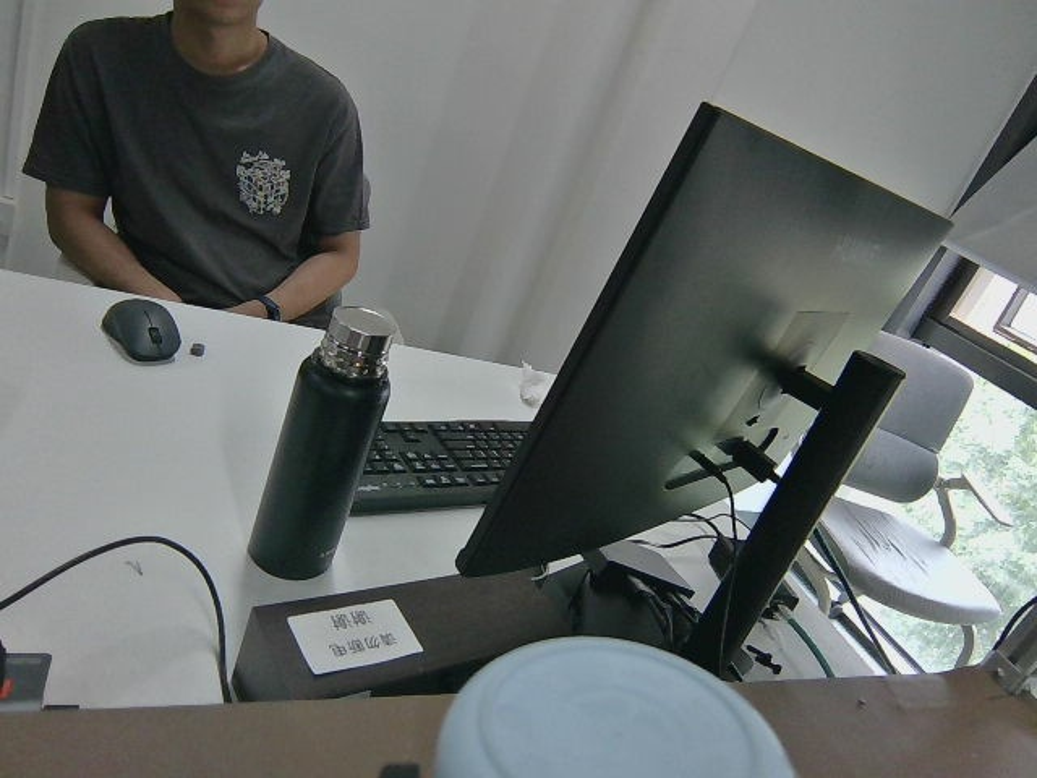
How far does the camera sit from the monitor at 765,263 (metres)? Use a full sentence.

Looking through the camera, the monitor at 765,263 is about 0.470 metres away.

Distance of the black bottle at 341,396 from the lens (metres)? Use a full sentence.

The z-distance from the camera to the black bottle at 341,396 is 0.544 metres.

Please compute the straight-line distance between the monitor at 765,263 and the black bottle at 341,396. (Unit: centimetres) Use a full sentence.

A string stretched from the monitor at 765,263 to the black bottle at 341,396 would measure 30.5 centimetres.

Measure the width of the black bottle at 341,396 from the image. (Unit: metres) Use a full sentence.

In reality, the black bottle at 341,396 is 0.065 metres wide.

